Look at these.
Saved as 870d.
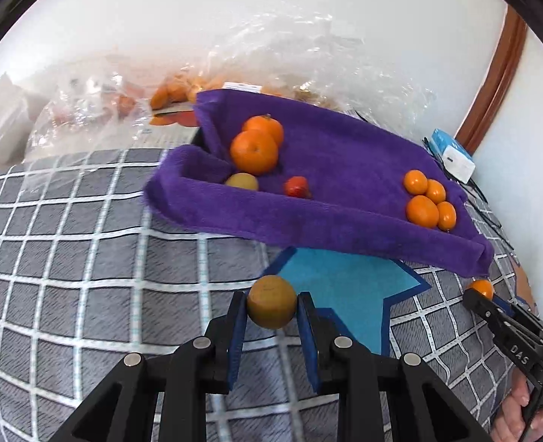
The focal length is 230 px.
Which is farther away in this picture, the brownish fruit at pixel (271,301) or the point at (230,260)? point at (230,260)
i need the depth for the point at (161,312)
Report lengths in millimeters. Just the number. 115
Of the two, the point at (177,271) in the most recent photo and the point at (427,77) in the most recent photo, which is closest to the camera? point at (177,271) in the most recent photo
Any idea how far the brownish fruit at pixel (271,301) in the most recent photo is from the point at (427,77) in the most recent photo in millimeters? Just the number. 587
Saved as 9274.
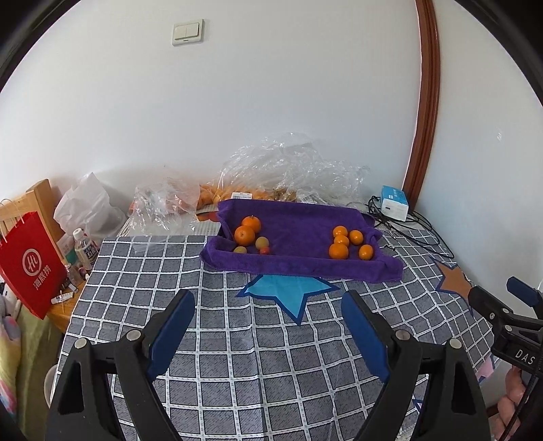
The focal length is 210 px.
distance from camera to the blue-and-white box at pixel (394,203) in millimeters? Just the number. 540
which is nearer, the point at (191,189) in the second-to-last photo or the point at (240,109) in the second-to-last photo point at (191,189) in the second-to-last photo
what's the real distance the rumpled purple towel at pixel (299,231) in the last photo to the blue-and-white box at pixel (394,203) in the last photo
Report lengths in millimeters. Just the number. 328
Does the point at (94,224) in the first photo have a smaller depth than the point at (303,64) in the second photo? yes
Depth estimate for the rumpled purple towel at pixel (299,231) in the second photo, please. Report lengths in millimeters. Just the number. 466
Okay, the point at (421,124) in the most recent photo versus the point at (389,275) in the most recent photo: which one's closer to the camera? point at (389,275) in the most recent photo
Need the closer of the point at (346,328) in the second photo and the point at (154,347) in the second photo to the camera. point at (154,347) in the second photo
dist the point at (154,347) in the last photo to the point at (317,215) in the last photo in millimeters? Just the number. 489
